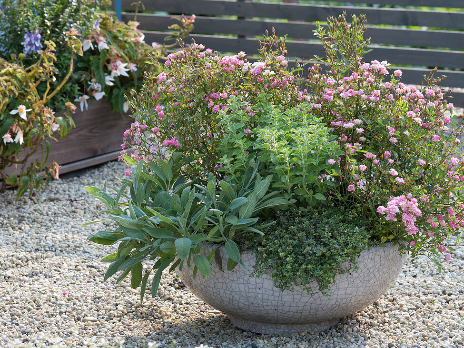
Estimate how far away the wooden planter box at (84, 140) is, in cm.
380.0
